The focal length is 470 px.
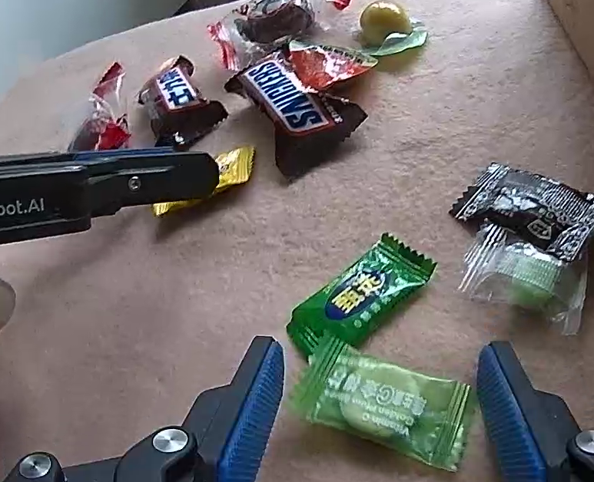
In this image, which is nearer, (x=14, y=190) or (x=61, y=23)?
(x=14, y=190)

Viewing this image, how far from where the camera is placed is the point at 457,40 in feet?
0.687

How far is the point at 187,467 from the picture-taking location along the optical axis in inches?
2.97

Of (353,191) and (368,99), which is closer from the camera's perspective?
(353,191)

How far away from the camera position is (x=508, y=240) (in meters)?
0.132

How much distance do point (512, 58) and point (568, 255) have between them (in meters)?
0.115

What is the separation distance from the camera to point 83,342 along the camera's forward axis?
183 millimetres

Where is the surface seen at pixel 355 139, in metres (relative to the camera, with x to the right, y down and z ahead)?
(0.024, -0.042, 0.193)

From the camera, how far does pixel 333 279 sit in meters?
0.152

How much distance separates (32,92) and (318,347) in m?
0.456

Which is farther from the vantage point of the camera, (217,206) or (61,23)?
(61,23)

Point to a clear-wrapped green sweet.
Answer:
(527, 278)

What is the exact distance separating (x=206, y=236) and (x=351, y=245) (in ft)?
0.211

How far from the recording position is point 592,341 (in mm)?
109

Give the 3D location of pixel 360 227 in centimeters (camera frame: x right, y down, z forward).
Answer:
(2.2, -0.5, 16.5)

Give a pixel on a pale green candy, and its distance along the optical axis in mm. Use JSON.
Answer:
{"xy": [386, 404], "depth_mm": 117}

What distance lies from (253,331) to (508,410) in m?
0.090

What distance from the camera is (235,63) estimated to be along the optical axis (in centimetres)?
25.2

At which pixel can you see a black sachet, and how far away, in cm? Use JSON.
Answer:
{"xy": [535, 205], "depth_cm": 13.0}

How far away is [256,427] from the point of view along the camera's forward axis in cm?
9.5

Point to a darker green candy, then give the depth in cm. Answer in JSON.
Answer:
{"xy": [363, 295], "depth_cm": 14.2}
